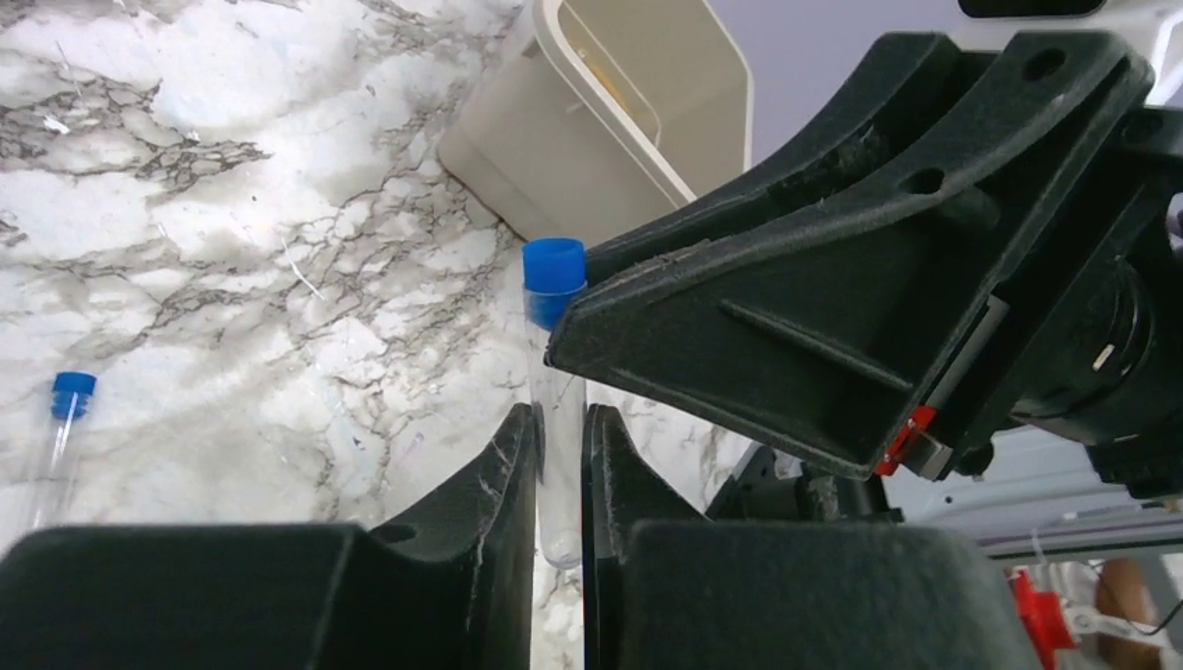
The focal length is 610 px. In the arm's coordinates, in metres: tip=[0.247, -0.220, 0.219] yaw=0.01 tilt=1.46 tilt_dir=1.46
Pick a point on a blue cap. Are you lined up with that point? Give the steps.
Blue cap: pixel (71, 383)
Spot straight below the gripper: (567, 418)
Error right in the picture ≈ -0.086 m
Error up in the picture ≈ 0.047 m
Picture right, in the arm's axes = (cos(yaw), sin(yaw)) = (cos(0.01), sin(0.01)) = (1.000, 0.010)
Picture up, in the arm's axes = (-sin(yaw), cos(yaw)) = (-0.010, 1.000)
Move = error right * picture right + error up * picture up = -0.086 * (1.000, 0.010) + 0.047 * (-0.010, 1.000) = (-0.086, 0.046) m
New position = tip + move = (0.247, -0.220) + (-0.086, 0.046) = (0.161, -0.174) m
Distance to move = sqrt((-0.086)^2 + 0.046^2) = 0.098 m
Lined up (within 0.02 m)? 0.098 >= 0.02, so no
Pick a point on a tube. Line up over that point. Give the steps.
Tube: pixel (553, 254)
Spot straight below the gripper: (567, 418)
Error right in the picture ≈ -0.031 m
Error up in the picture ≈ 0.018 m
Picture right, in the arm's axes = (cos(yaw), sin(yaw)) = (cos(0.01), sin(0.01)) = (1.000, 0.010)
Picture up, in the arm's axes = (-sin(yaw), cos(yaw)) = (-0.010, 1.000)
Move = error right * picture right + error up * picture up = -0.031 * (1.000, 0.010) + 0.018 * (-0.010, 1.000) = (-0.031, 0.018) m
New position = tip + move = (0.247, -0.220) + (-0.031, 0.018) = (0.216, -0.202) m
Distance to move = sqrt((-0.031)^2 + 0.018^2) = 0.036 m
Already lined up (within 0.02 m)? 0.036 >= 0.02, so no
